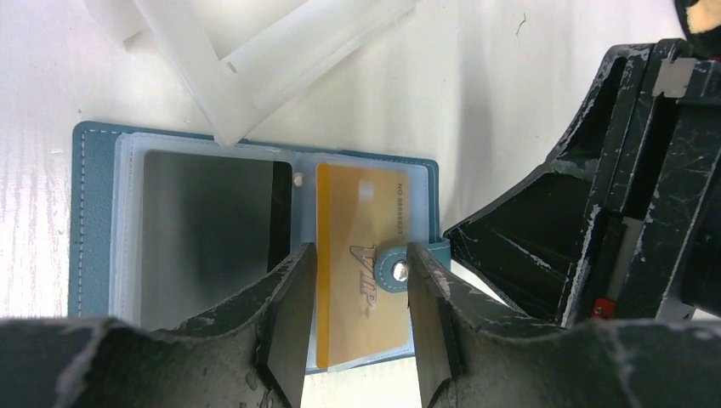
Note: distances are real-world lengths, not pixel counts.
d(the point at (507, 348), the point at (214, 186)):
12.6 cm
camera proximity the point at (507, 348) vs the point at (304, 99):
the point at (507, 348)
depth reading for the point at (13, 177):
12.0 cm
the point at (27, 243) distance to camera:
12.2 cm
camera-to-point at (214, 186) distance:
14.2 cm
